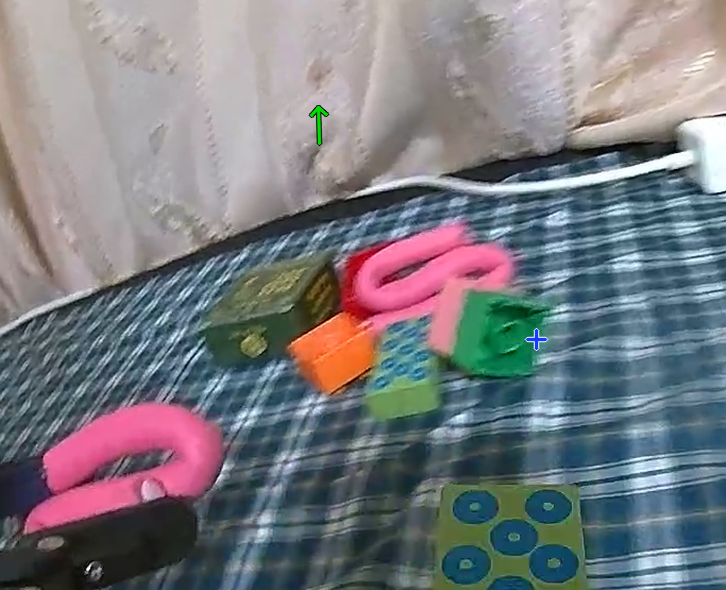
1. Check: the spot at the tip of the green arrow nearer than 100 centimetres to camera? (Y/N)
Y
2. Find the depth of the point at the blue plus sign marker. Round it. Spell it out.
Twenty-seven centimetres
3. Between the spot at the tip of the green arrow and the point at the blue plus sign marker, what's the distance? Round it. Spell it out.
Thirty-four centimetres
